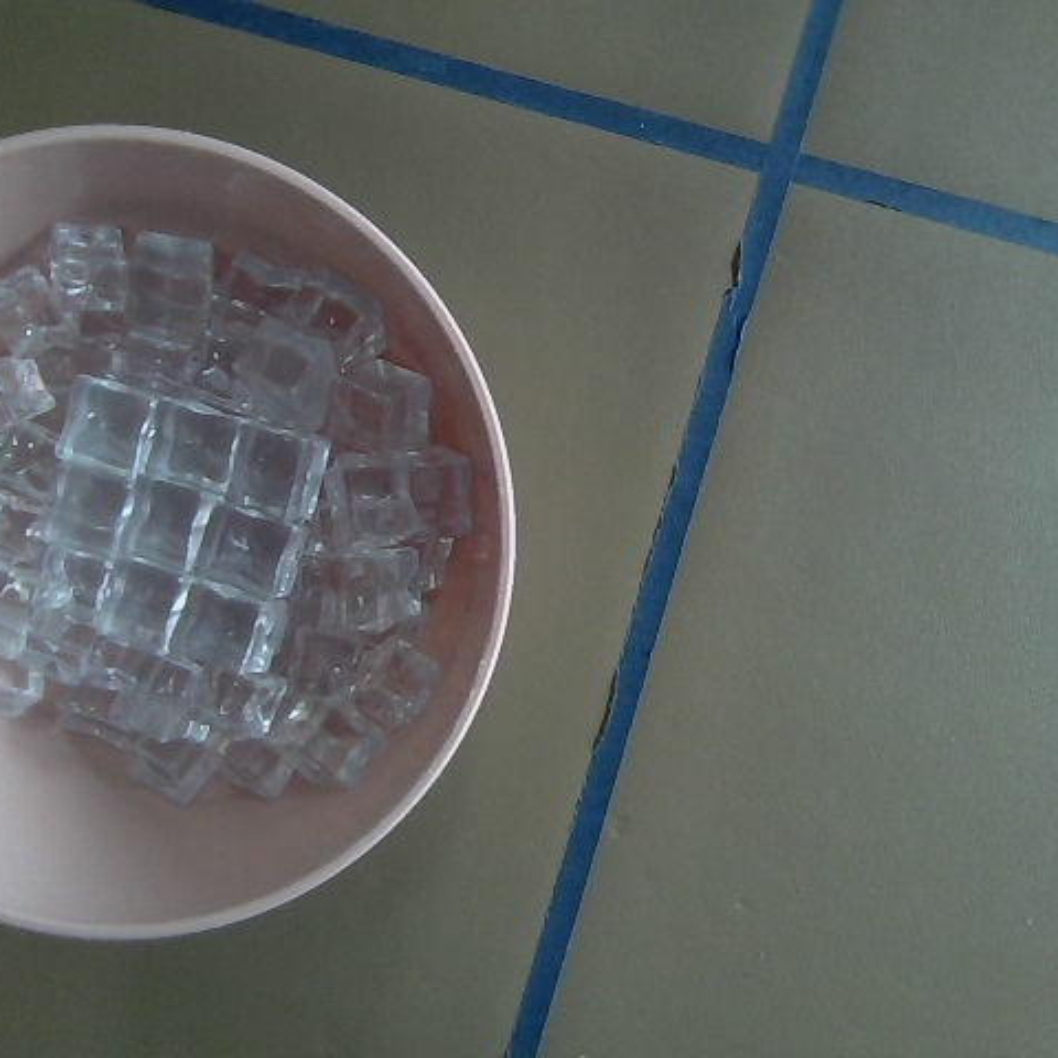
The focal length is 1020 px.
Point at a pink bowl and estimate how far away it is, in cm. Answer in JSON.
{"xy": [12, 821], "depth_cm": 29.0}
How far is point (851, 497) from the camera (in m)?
0.339
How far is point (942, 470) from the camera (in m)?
0.338
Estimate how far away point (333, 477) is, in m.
0.292
